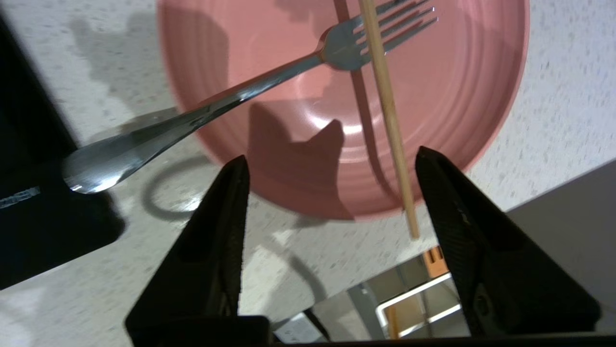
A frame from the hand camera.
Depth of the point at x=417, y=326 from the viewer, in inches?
Close to 22.4 inches.
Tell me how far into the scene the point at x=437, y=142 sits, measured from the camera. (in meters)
Close to 0.191 meters.
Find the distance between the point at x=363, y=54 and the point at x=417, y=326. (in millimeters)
That's roughly 543 millimeters.
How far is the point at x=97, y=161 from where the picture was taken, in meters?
Estimated at 0.159 meters.
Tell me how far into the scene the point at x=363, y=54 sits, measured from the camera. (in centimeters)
Roughly 18.5 centimeters.
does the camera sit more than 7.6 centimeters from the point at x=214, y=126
Yes.
